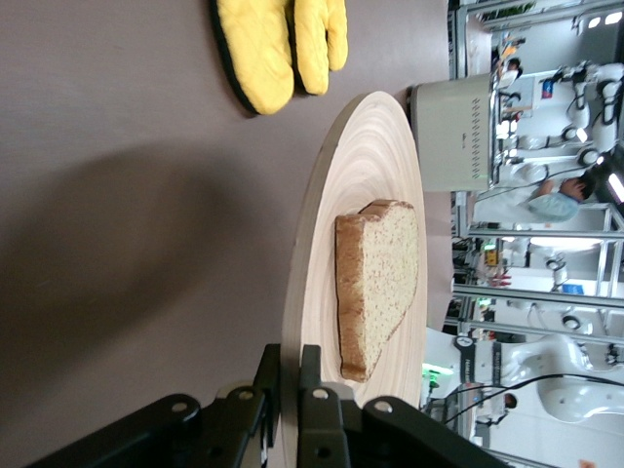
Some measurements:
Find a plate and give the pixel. x=361, y=165
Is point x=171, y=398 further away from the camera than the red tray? I don't see a red tray.
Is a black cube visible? no
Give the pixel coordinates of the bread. x=381, y=273
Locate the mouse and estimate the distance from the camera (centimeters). I can't spot any mouse.
